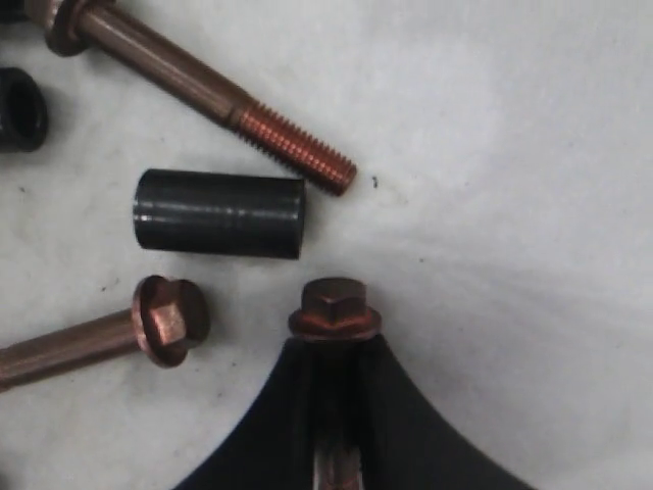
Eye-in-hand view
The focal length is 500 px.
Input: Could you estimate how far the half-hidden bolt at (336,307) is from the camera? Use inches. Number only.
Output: 4.0
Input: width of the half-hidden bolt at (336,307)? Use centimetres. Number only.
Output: 1.6
